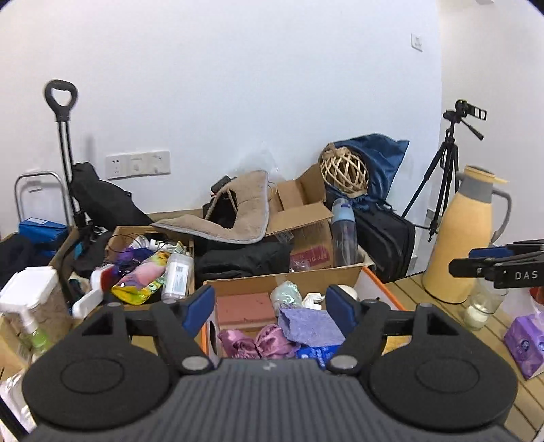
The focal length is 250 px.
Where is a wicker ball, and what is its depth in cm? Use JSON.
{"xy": [344, 171], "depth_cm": 88.9}
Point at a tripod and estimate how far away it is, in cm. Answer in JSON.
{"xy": [446, 155], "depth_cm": 86.7}
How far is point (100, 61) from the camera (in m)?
0.615
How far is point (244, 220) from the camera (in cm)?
62.2
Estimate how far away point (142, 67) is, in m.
0.684
